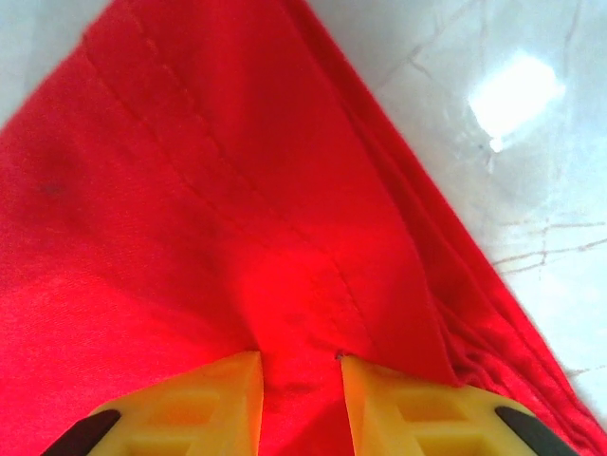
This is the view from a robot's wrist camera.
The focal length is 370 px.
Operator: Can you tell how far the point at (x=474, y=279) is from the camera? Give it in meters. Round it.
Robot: 0.07
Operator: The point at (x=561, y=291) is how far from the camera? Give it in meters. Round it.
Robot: 0.07
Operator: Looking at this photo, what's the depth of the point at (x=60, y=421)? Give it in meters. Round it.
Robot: 0.09
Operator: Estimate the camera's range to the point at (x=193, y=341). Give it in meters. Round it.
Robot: 0.08
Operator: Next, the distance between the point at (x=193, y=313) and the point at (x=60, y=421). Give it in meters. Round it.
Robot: 0.05
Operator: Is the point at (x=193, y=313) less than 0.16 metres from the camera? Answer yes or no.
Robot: Yes
